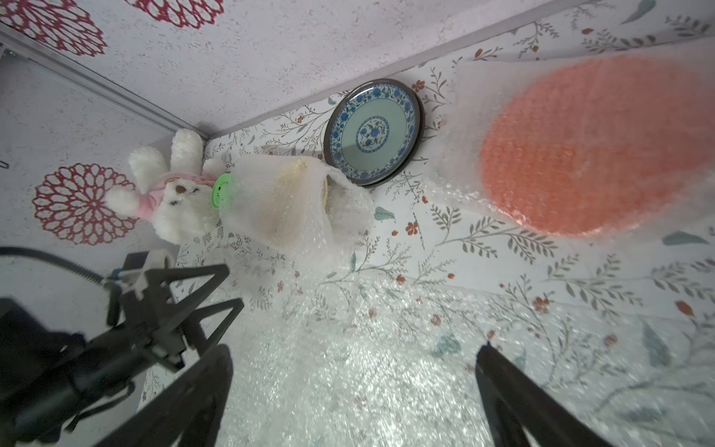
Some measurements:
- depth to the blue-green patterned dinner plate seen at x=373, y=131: 369 mm
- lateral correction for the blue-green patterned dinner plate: right
